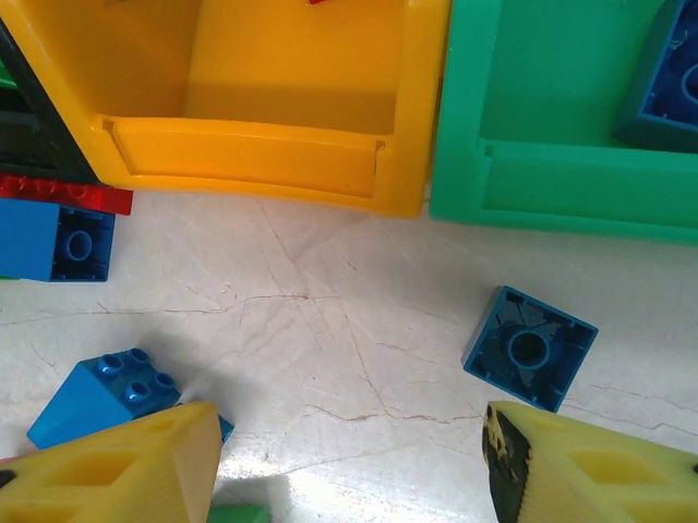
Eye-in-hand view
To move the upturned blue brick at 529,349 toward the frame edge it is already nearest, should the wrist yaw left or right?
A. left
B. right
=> A. left
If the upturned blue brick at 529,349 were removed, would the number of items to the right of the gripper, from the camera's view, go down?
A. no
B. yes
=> B. yes
